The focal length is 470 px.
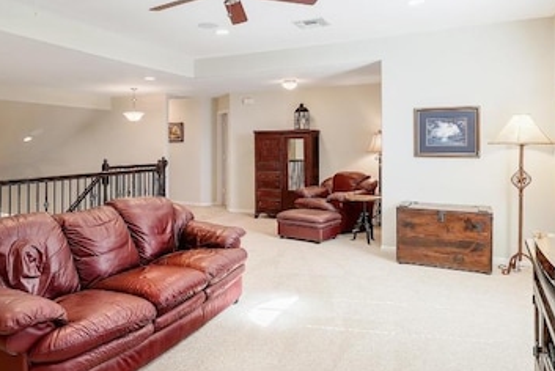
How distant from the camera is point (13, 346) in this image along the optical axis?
6.63ft

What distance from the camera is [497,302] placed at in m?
4.33

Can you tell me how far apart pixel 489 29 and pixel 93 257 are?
487cm

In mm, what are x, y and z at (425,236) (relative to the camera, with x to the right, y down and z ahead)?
(1607, 569, 5503)

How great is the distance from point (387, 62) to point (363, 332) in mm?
3650

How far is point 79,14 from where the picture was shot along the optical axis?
475 cm

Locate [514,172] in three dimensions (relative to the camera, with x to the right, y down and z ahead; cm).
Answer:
(257, -15, 557)

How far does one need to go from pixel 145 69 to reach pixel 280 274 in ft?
11.2

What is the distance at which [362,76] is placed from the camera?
7.50 m

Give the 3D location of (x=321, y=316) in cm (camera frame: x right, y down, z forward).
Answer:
(33, 104, 382)

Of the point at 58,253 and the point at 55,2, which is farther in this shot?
the point at 55,2

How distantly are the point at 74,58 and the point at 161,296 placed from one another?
12.8 ft

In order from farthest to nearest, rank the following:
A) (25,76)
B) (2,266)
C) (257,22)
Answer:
(25,76), (257,22), (2,266)

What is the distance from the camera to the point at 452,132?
5774mm

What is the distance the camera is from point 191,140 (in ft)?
33.8

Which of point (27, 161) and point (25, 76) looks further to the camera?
point (27, 161)

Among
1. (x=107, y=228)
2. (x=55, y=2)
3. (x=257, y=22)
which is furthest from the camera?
(x=257, y=22)

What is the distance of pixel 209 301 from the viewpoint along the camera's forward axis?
11.3ft

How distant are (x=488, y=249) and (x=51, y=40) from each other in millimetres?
5069

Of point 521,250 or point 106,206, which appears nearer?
point 106,206

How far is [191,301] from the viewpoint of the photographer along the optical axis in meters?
3.17

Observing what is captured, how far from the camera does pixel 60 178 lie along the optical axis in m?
5.29

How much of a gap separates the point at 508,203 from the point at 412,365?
3234 mm
